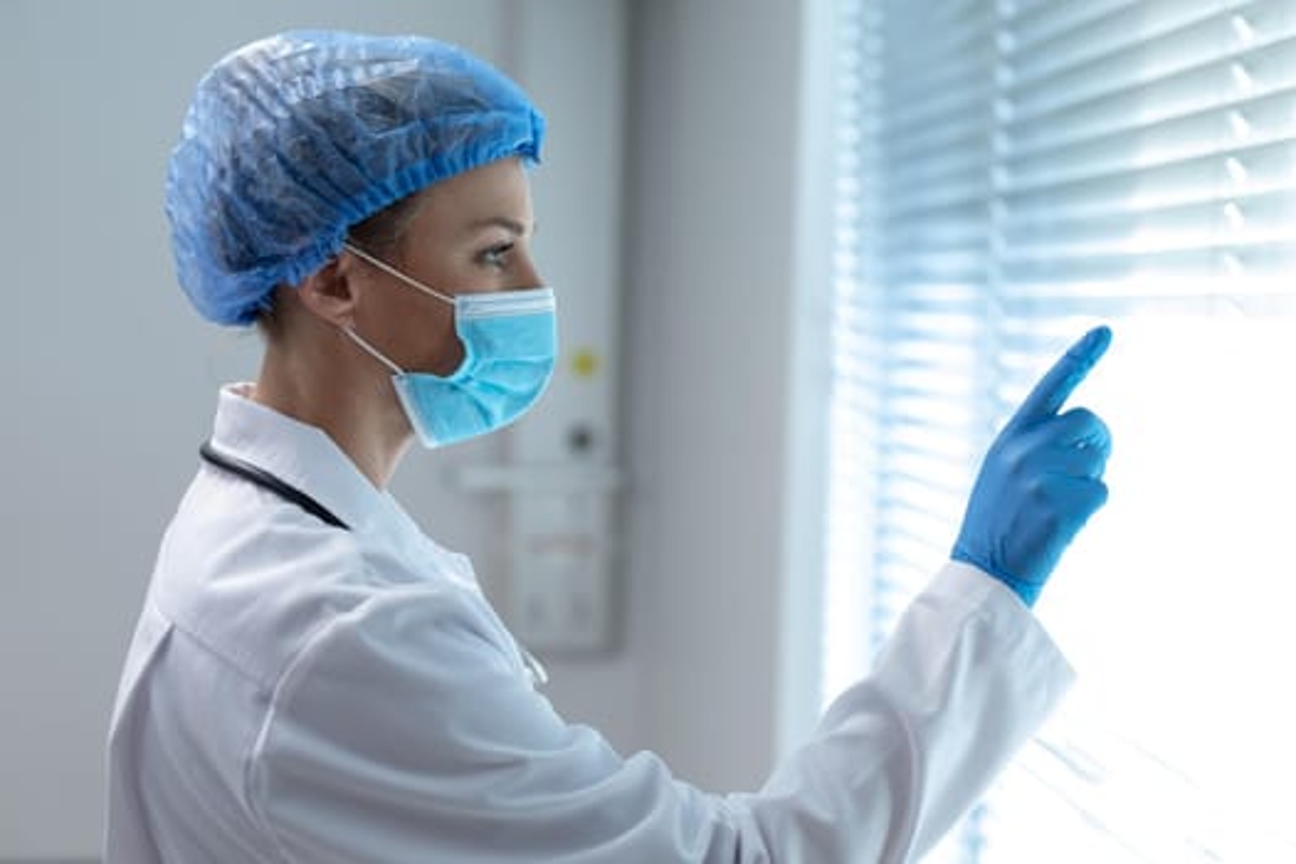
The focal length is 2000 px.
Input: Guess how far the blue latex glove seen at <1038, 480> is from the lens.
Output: approx. 1.26 m
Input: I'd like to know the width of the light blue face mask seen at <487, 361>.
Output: approx. 0.17 m
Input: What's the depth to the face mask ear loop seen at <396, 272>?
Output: approx. 1.37 m
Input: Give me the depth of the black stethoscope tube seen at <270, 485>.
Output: approx. 1.34 m
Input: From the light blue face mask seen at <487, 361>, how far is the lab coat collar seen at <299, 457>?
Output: approx. 0.15 m
